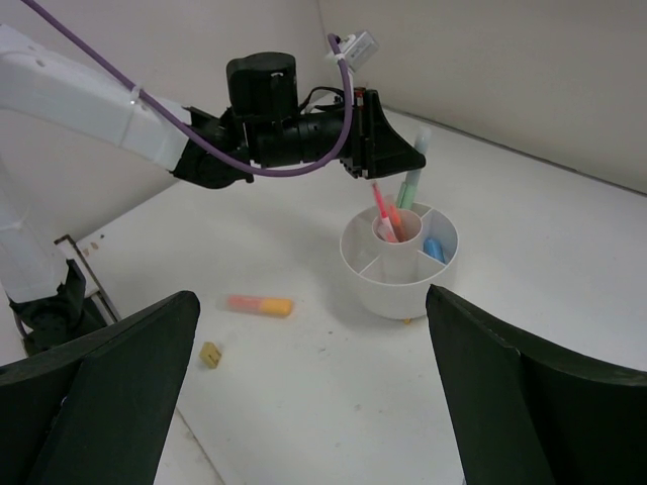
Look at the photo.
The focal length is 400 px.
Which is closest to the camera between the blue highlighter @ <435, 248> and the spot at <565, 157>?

the blue highlighter @ <435, 248>

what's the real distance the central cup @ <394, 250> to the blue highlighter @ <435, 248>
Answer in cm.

7.0 cm

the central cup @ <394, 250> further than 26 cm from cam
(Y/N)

Y

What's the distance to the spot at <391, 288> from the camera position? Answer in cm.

46.8 cm

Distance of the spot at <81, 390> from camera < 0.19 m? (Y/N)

Y

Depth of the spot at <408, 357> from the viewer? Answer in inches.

19.4 in

